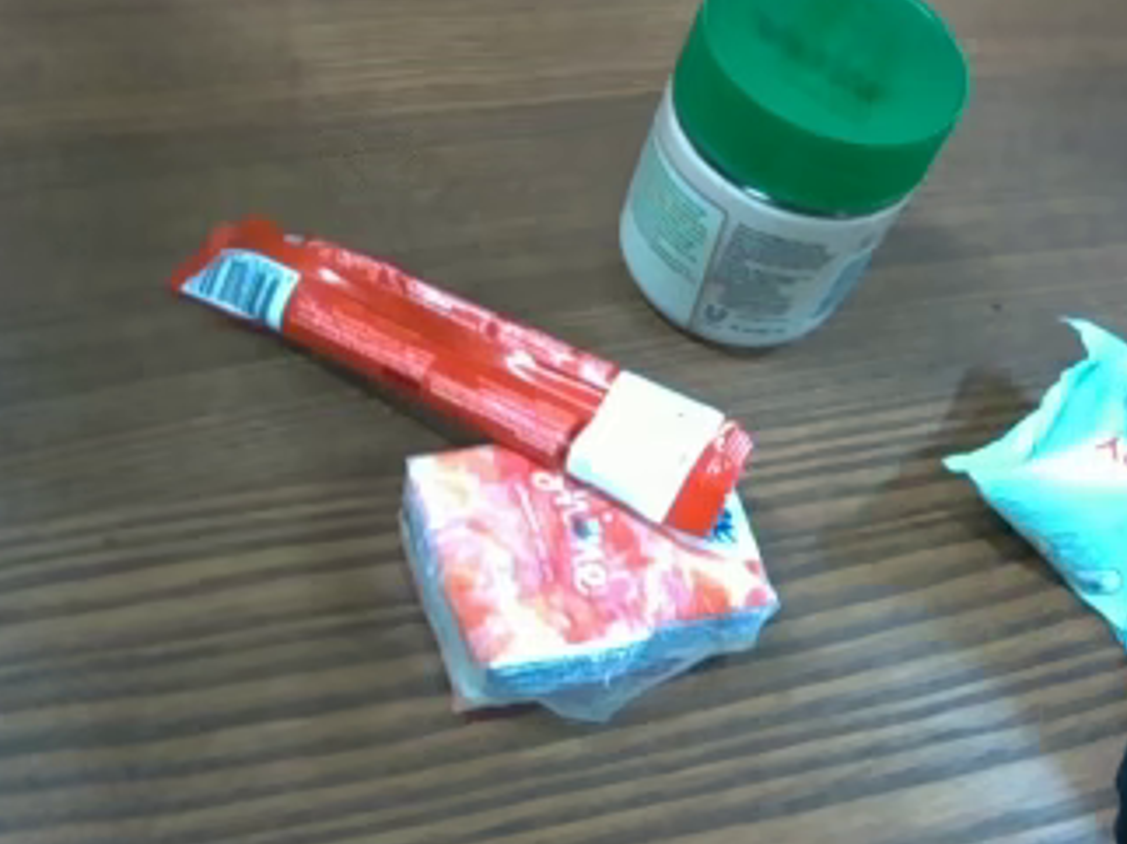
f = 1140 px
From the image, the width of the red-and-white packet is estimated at 1.0 inches.
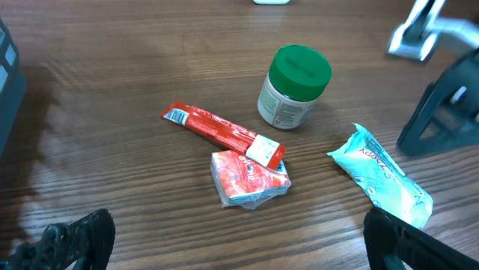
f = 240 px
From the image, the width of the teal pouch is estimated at 1.9 inches.
